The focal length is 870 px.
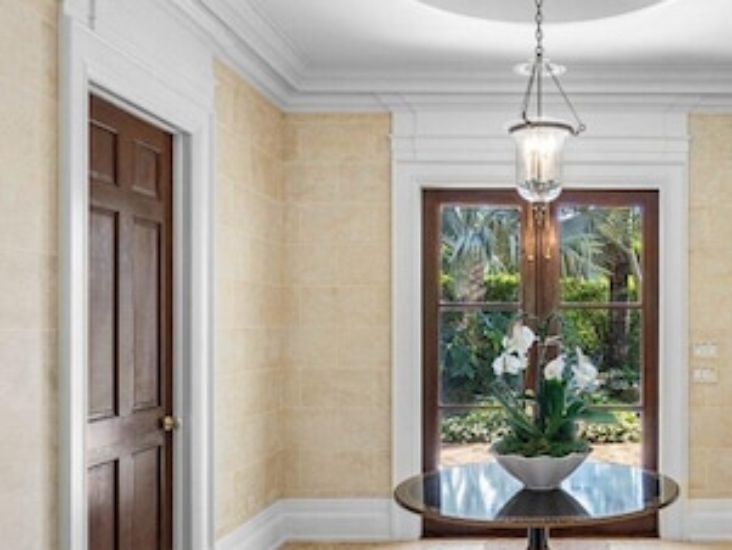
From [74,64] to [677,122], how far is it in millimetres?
3177

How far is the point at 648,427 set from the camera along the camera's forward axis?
4.82 metres

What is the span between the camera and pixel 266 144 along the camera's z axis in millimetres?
4847

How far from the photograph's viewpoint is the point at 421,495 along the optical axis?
290cm

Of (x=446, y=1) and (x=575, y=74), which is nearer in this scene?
(x=446, y=1)

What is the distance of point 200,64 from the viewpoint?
4.02 m

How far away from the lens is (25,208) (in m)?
2.81

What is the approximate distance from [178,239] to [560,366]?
1845 mm

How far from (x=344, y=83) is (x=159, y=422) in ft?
7.17

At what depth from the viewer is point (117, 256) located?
350 cm

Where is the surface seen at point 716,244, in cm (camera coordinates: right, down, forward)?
(196, -18, 469)

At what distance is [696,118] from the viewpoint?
4.77m

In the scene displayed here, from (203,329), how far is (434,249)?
1.61 m

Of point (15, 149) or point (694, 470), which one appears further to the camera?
point (694, 470)

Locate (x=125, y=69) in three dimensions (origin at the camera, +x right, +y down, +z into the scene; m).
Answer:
(-0.84, -0.73, 3.37)

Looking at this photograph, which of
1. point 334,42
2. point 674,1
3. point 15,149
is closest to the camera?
point 15,149

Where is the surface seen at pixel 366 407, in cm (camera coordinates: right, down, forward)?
(1, 75, 496)

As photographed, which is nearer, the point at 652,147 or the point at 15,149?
the point at 15,149

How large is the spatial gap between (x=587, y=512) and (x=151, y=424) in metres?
1.91

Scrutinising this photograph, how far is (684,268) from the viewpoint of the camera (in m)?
4.69

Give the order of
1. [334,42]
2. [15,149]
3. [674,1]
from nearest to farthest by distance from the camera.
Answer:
[15,149] < [674,1] < [334,42]

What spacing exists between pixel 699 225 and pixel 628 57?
1003 millimetres

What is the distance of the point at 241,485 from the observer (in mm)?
4407
